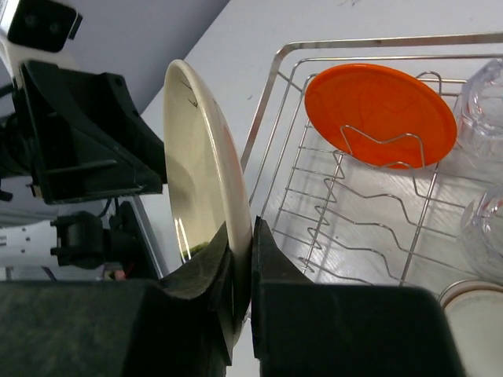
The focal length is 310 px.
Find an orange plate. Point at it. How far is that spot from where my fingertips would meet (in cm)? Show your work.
Where the fingertips would meet: pixel (246, 225), depth ≈ 14.9 cm
Orange plate: pixel (377, 110), depth ≈ 28.9 cm
Forward = object depth − fingertip depth = 28.9 − 14.9 = 14.0 cm
Right of the fingertips ≈ 11.8 cm
Down from the fingertips ≈ -9.0 cm
Distance = √(forward² + right² + down²) = √(14.0² + 11.8² + (-9.0)²) = 20.4 cm
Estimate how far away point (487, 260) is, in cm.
23.0
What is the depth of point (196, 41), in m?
0.681
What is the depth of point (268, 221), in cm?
45.6
